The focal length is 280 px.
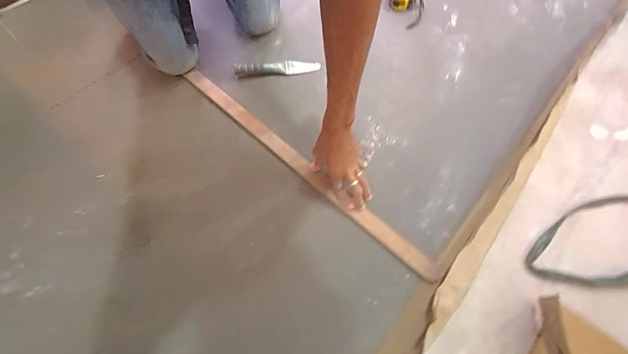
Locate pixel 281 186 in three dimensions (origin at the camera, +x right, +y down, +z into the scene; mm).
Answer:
(-68, 20, 579)

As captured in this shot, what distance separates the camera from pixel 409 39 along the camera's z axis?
728 millimetres

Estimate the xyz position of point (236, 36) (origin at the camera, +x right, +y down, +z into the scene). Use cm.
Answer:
(-20.7, -37.3, 74.4)

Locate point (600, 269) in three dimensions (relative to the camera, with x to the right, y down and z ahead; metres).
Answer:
(0.501, 0.161, 0.489)

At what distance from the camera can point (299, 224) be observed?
0.566 meters

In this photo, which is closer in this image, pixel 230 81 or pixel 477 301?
pixel 477 301

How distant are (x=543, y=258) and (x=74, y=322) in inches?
37.04

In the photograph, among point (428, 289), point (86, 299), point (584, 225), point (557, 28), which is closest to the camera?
point (428, 289)

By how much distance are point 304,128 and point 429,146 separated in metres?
0.275

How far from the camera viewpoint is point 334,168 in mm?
499

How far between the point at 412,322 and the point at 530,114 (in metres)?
0.505

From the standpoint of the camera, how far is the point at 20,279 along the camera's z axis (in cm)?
47.1

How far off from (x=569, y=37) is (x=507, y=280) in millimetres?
650

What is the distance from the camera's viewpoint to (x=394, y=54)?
0.706m

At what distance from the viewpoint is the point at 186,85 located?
2.152 feet

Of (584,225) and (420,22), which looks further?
(420,22)

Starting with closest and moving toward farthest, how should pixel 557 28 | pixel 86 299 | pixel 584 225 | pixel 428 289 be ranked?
pixel 428 289 → pixel 584 225 → pixel 86 299 → pixel 557 28

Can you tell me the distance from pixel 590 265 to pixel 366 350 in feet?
1.381

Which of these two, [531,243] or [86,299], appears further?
[86,299]

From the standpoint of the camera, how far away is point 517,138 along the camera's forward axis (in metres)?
0.581

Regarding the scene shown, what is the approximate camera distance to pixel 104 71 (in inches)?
25.19

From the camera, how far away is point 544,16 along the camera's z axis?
0.753 m

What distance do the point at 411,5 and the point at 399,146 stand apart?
43.2 cm
